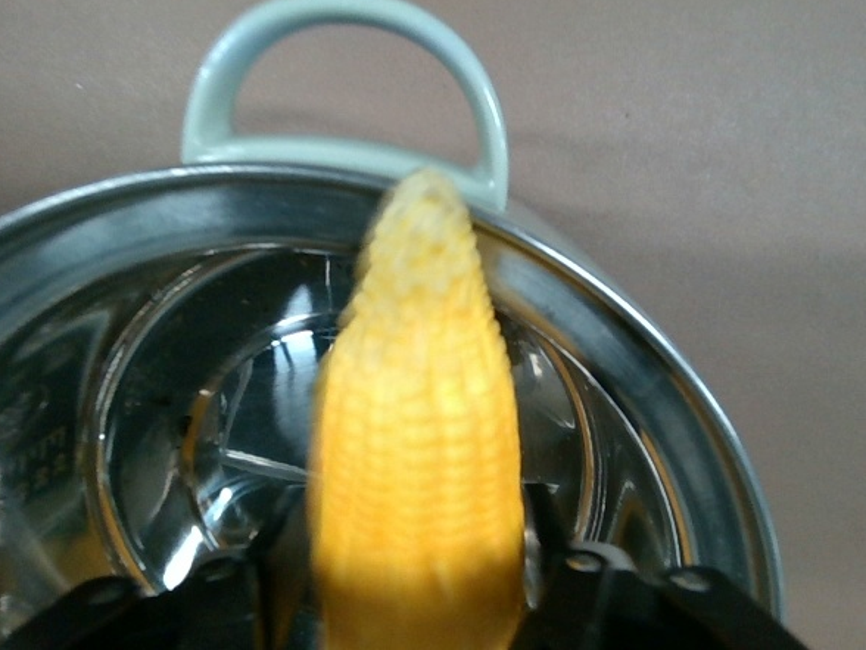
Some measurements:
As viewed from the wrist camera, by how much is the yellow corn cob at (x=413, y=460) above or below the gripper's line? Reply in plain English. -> A correction of 3.0 cm up.
